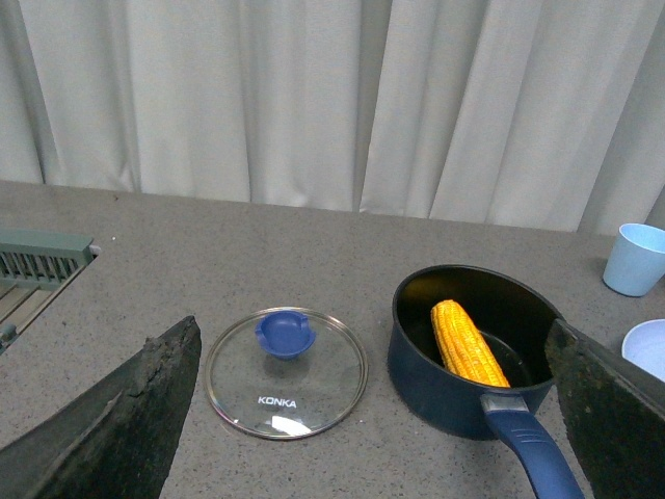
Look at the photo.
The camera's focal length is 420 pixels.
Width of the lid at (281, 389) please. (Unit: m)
0.166 m or so.
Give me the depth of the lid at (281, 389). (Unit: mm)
414 mm or so.
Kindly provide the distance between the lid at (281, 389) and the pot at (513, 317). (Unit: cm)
About 26.3 cm.
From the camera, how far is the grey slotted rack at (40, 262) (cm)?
It's about 60.9 cm away.
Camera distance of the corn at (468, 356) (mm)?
Roughly 389 mm from the viewpoint.
